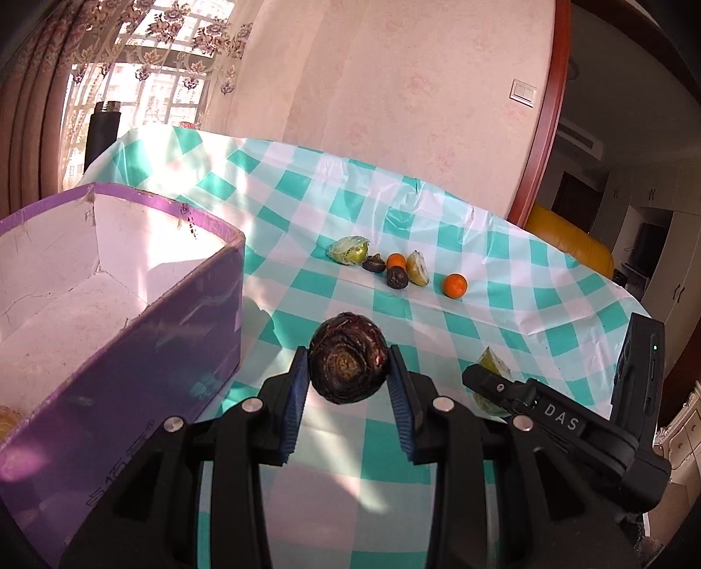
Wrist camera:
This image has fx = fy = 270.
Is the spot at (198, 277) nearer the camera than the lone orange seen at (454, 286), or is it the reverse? The spot at (198, 277)
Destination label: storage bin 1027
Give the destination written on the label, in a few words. Storage bin 1027
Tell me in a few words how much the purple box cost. Can't tell from the photo
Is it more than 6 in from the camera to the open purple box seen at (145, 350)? No
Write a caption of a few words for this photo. Gripper holding a dark round object over a checked cloth
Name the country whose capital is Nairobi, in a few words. Kenya
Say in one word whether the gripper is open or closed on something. Closed
